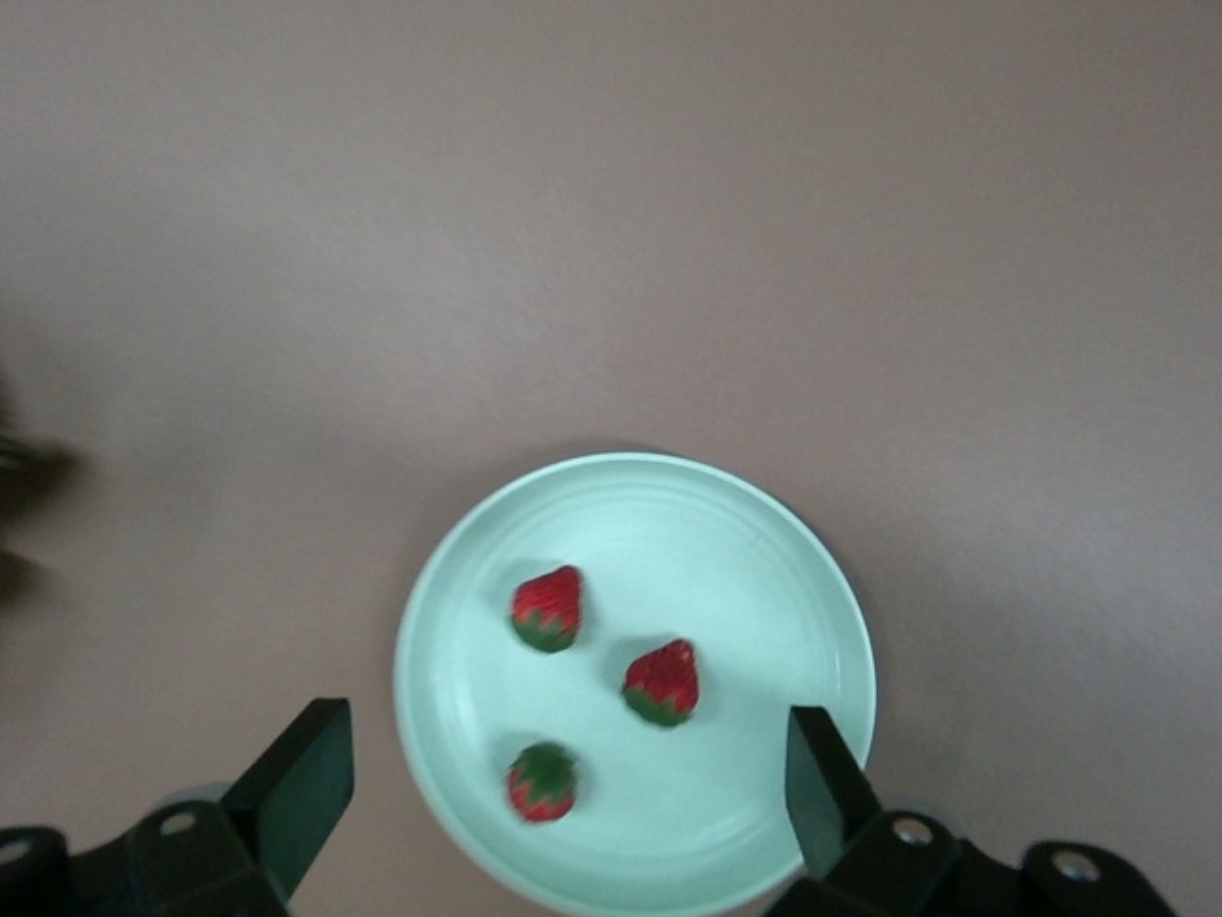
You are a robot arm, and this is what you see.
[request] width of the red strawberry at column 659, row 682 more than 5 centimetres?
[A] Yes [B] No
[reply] B
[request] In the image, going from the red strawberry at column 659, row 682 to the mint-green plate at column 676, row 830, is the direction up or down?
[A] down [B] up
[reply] A
